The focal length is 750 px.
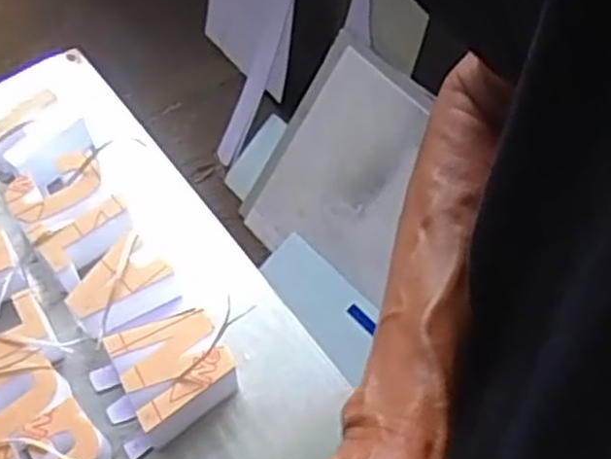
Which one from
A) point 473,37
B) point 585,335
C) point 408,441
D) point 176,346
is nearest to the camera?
point 585,335

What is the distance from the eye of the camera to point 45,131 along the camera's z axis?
2.291ft

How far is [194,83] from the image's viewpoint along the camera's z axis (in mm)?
1769

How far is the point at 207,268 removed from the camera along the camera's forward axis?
646 mm

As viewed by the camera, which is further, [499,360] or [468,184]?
[468,184]

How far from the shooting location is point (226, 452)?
0.585 metres

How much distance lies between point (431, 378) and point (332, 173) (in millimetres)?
1119

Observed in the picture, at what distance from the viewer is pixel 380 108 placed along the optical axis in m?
1.412

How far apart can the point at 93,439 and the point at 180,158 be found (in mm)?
1235

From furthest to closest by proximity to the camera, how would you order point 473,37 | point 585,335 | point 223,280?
point 223,280, point 473,37, point 585,335

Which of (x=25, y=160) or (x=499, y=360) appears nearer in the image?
(x=499, y=360)

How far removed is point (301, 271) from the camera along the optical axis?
4.838ft

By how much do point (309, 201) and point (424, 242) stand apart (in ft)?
3.530

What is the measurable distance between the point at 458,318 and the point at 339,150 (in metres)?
1.095

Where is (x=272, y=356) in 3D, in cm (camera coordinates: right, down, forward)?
(-2.7, 10.5, 61.7)

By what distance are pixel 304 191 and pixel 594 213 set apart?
1.211 metres

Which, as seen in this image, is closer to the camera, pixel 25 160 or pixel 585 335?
pixel 585 335

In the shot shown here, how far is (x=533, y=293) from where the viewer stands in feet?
1.054

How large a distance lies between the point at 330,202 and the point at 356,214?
0.190 ft

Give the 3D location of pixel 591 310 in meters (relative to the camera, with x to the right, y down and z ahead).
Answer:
(0.111, 0.032, 0.293)

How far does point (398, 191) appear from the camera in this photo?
139.5 centimetres

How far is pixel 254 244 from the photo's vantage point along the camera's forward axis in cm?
154.0

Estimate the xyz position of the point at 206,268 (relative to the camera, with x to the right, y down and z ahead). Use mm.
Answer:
(-86, 34, 646)
